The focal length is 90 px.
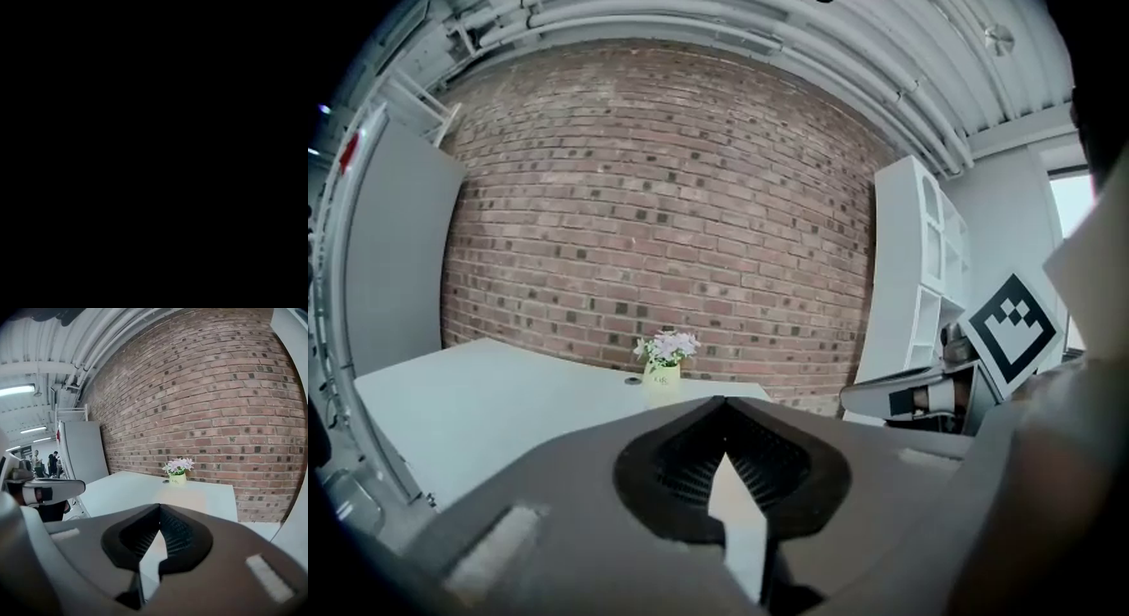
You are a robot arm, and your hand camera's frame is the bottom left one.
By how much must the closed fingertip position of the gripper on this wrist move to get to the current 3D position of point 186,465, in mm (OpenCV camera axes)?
(213, -28, 457)

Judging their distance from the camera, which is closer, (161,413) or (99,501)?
(99,501)

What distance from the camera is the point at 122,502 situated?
0.515m

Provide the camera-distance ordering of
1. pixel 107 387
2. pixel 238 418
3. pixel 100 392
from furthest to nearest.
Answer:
pixel 100 392 → pixel 107 387 → pixel 238 418

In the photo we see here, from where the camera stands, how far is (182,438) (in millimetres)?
626

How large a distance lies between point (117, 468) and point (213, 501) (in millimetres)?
1214

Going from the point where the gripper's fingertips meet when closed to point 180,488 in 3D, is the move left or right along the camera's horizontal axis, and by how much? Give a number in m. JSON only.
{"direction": "right", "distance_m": 0.173}

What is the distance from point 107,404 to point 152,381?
2.537 ft

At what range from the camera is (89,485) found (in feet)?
2.730

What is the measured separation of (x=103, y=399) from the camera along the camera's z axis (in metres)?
1.091

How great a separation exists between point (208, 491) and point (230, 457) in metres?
0.260

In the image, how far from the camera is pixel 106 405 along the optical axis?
1.076 meters

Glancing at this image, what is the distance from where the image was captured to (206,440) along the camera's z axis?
52.9 centimetres

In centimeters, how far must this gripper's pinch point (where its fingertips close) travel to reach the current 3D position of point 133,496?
51.5

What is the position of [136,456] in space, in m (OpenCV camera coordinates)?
(-0.191, -0.061, 0.963)

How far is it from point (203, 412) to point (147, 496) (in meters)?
0.644

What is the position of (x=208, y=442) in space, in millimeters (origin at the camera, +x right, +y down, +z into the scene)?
(359, -127, 524)

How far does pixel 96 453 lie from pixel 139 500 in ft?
3.451

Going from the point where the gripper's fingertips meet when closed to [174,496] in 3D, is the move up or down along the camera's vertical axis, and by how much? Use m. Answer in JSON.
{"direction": "down", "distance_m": 0.153}

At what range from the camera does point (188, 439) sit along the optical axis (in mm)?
601

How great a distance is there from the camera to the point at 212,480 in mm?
568

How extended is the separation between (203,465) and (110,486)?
78.0 cm

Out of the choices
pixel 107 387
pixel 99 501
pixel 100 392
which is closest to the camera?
pixel 99 501

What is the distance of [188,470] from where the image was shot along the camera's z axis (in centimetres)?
66.5

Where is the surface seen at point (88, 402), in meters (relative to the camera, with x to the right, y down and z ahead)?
(-1.367, -1.219, 1.449)

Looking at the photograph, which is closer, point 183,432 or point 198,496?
point 198,496

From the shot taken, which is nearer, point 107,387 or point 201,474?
point 201,474
